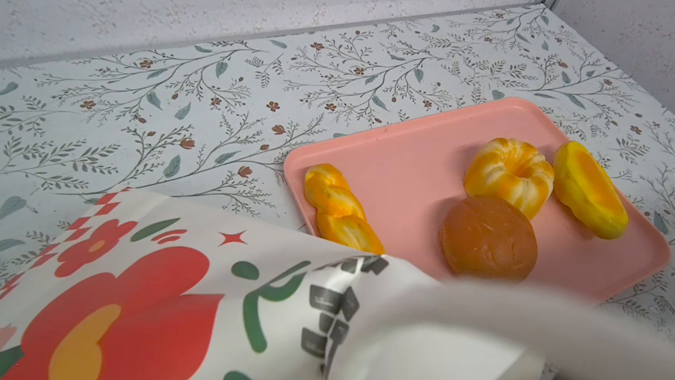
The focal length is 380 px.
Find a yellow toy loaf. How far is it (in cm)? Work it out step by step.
Pixel: (344, 227)
Endpoints: (317, 226), (360, 203)
Size in the image = sqrt((360 - 317)^2 + (226 - 203)^2) = 49 px
True size ≈ 4.7 cm
Depth = focal length * true size / size in the image = 380 * 4.7 / 49 = 36.4 cm
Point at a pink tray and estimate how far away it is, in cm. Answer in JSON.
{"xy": [401, 164], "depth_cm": 45.0}
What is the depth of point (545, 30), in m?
0.682
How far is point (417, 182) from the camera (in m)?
0.438
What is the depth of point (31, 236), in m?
0.344
